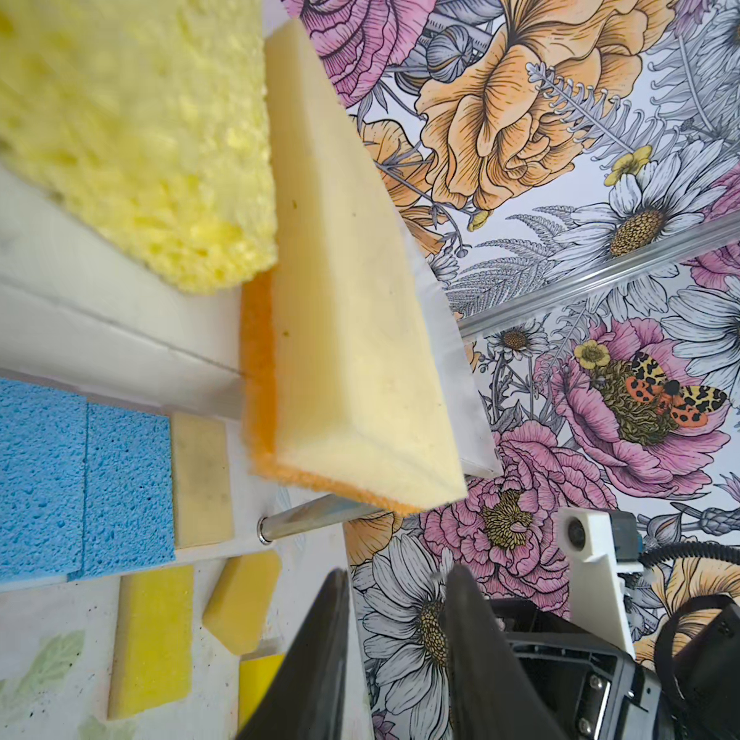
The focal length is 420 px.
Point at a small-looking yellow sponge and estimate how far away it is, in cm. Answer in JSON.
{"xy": [240, 602], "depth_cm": 48.1}
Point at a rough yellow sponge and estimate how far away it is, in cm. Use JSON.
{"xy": [153, 630], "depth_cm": 38.5}
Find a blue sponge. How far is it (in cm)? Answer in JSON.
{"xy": [14, 535], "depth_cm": 26.0}
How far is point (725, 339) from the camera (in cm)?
75.0
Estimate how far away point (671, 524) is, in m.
0.69
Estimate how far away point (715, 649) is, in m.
0.27
